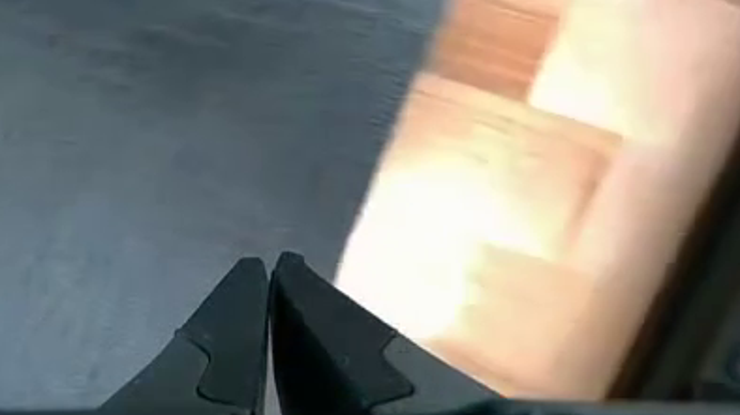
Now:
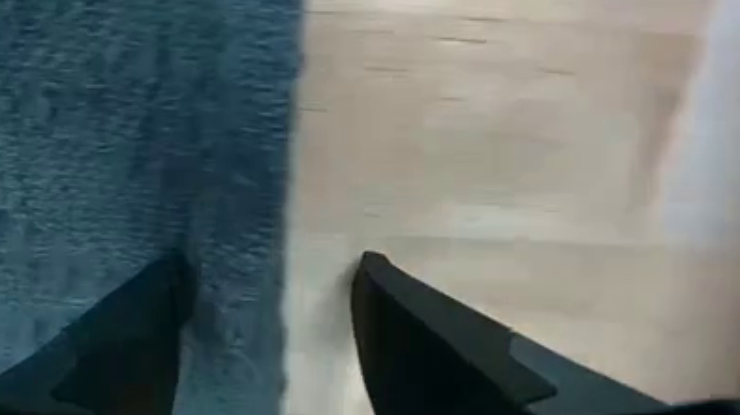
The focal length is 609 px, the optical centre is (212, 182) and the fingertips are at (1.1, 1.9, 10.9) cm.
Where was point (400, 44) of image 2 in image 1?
[457, 119]
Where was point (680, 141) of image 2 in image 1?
[595, 211]
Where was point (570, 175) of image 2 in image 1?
[533, 216]
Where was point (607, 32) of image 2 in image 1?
[565, 141]
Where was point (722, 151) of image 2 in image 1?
[617, 223]
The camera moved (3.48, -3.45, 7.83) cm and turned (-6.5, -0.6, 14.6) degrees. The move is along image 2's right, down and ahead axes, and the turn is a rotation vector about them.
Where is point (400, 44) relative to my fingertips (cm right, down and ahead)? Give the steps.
Match in image 1: (457, 119)
Lens distortion: small
Corrected for the turn = (457, 119) rotated by (6.5, 0.6, -14.6) degrees = (437, -15)
Disparity in y = -15 - 44 = -59 px
Pixels from centre = -15 - 182 = -197 px
Depth = (focal length * move down - pixels from centre * move ahead) / disparity = (609 * (-3.45) - (-197) * 7.83) / (-59) = (-2101.05 - (-1542.51)) / (-59) = -558.54 / (-59) = 9.5 cm
Right of the camera = (x - centre x) * depth / focal length = (400 - 212) * 9.5 / 609 = 2.9 cm
Down from the camera = (y - centre y) * depth / focal length = (44 - 182) * 9.5 / 609 = -2.2 cm
From the fingertips = (right, down, depth) - fingertips = (2.9, -2.2, 9.5) - (1.1, 1.9, 10.9) = (1.8, -4.1, -1.4) cm
Between the fingers? no
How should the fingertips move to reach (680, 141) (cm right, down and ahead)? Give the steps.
Match in image 1: (595, 211)
Lens distortion: small
Corrected for the turn = (595, 211) rotated by (6.5, 0.6, -14.6) degrees = (594, 42)
Disparity in y = 42 - 141 = -99 px
Pixels from centre = 42 - 182 = -140 px
Depth = (focal length * move down - pixels from centre * move ahead) / disparity = (609 * (-3.45) - (-140) * 7.83) / (-99) = (-2101.05 - (-1096.2)) / (-99) = -1004.85 / (-99) = 10.2 cm
Right of the camera = (x - centre x) * depth / focal length = (680 - 212) * 10.2 / 609 = 7.8 cm
Down from the camera = (y - centre y) * depth / focal length = (141 - 182) * 10.2 / 609 = -0.7 cm
From the fingertips = (right, down, depth) - fingertips = (7.8, -0.7, 10.2) - (1.1, 1.9, 10.9) = (6.7, -2.6, -0.7) cm
Between the fingers? no
